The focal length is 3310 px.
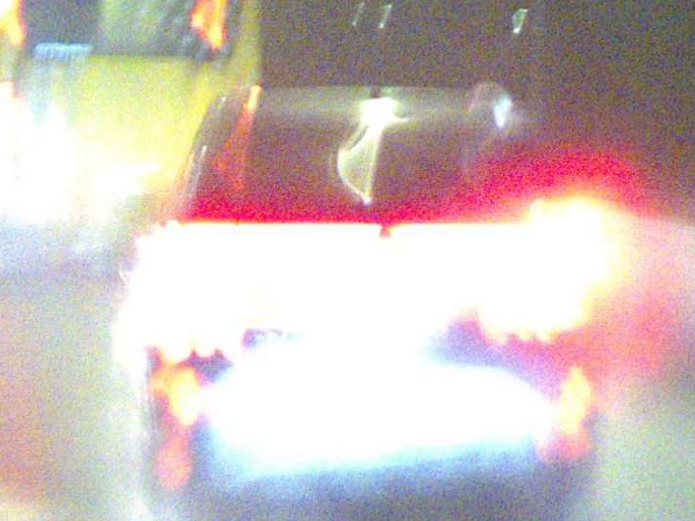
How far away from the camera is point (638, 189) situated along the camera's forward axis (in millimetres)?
11475

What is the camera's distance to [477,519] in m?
11.6

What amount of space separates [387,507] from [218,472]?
0.59 metres

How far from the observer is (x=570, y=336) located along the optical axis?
11.5 m

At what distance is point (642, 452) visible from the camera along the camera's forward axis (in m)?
11.5

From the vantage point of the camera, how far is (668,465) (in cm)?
1154

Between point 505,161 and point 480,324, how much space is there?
0.57 m

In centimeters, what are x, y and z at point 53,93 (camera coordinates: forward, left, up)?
(3030, 267, 151)

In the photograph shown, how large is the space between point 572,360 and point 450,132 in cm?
90

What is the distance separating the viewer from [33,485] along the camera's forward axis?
37.1 ft

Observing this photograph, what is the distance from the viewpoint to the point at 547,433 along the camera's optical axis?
37.6 ft

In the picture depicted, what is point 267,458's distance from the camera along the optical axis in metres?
11.4

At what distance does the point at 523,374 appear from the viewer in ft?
37.5

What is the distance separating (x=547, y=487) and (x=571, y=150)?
1.18 metres

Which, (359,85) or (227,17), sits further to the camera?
(227,17)

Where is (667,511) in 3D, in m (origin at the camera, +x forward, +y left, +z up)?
(11.59, -1.12, -0.87)

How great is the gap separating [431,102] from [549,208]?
0.55 metres

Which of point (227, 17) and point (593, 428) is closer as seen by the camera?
point (593, 428)

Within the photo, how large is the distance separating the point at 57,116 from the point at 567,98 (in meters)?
19.2

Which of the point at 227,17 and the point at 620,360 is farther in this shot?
the point at 227,17

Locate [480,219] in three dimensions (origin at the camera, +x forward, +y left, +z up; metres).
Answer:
(11.49, -0.46, 0.14)
